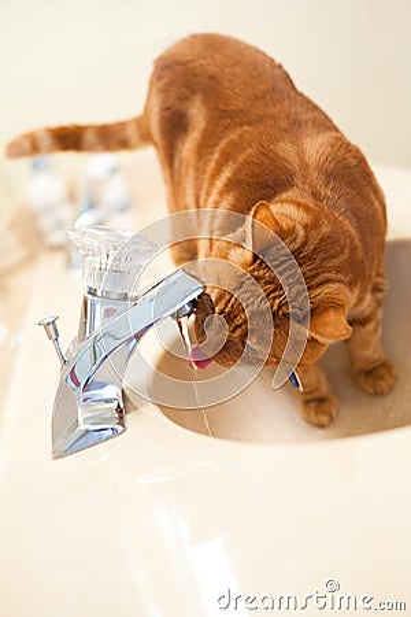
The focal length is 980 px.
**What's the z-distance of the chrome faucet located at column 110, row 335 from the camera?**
It's about 62.1 centimetres away.

